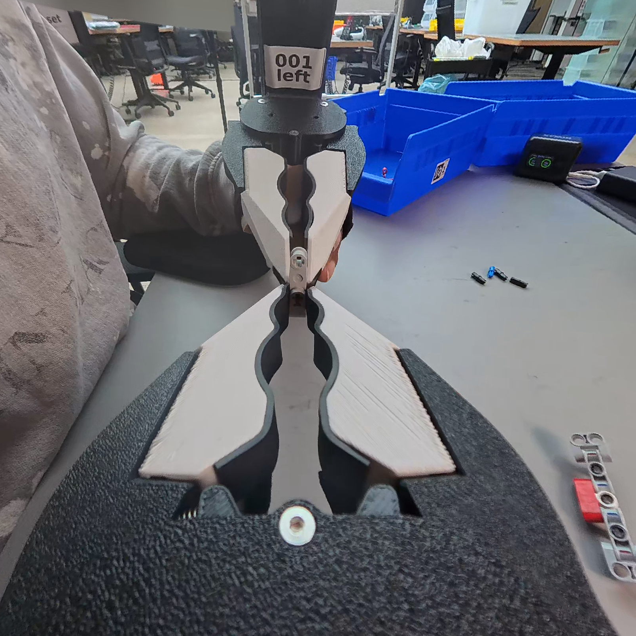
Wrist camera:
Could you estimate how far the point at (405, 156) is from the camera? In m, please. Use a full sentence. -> Looking through the camera, the point at (405, 156) is about 0.385 m away.
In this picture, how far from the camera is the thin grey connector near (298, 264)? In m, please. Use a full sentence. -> Along the camera's viewing axis, the thin grey connector near (298, 264) is 0.154 m out.
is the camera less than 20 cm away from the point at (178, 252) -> no
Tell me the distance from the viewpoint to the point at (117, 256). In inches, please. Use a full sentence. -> The camera is separated from the point at (117, 256) by 11.6 in.
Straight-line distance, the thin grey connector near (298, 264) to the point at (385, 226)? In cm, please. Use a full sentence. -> The distance separating the thin grey connector near (298, 264) and the point at (385, 226) is roughly 30.7 cm.
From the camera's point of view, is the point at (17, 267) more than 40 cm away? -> no
